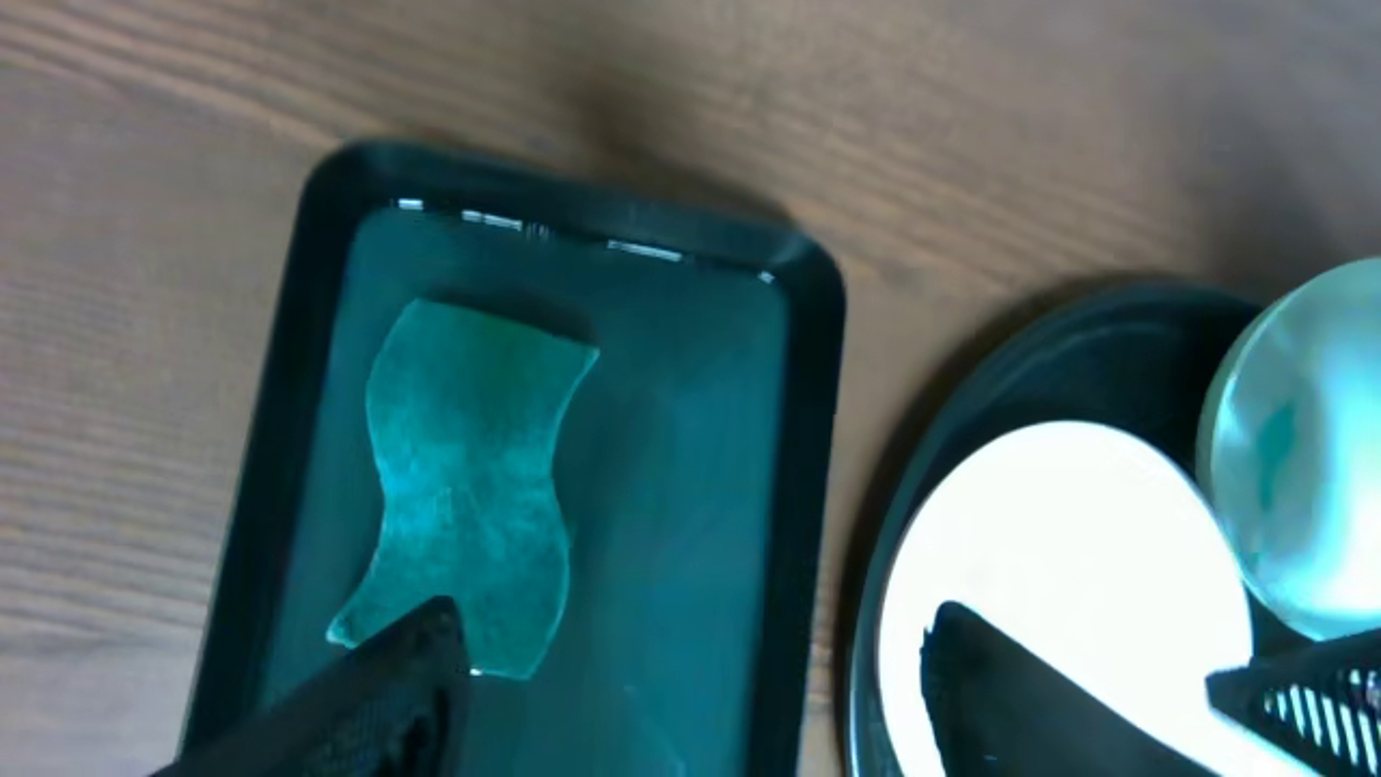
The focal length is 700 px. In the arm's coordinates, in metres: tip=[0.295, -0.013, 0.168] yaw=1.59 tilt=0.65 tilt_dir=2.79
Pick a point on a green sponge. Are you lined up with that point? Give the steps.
Green sponge: pixel (477, 376)
Spot straight below the gripper: (572, 548)
Error right in the picture ≈ -0.033 m
Error up in the picture ≈ 0.057 m
Picture right, in the arm's axes = (cos(yaw), sin(yaw)) = (cos(1.59), sin(1.59)) = (-0.019, 1.000)
Picture up, in the arm's axes = (-sin(yaw), cos(yaw)) = (-1.000, -0.019)
Move = error right × picture right + error up × picture up = -0.033 × (-0.019, 1.000) + 0.057 × (-1.000, -0.019) = (-0.056, -0.034) m
New position = tip + move = (0.295, -0.013) + (-0.056, -0.034) = (0.239, -0.047) m
Distance to move = √((-0.056)² + (-0.034)²) = 0.066 m
Lined up (within 0.02 m)? 0.066 ≥ 0.02, so no
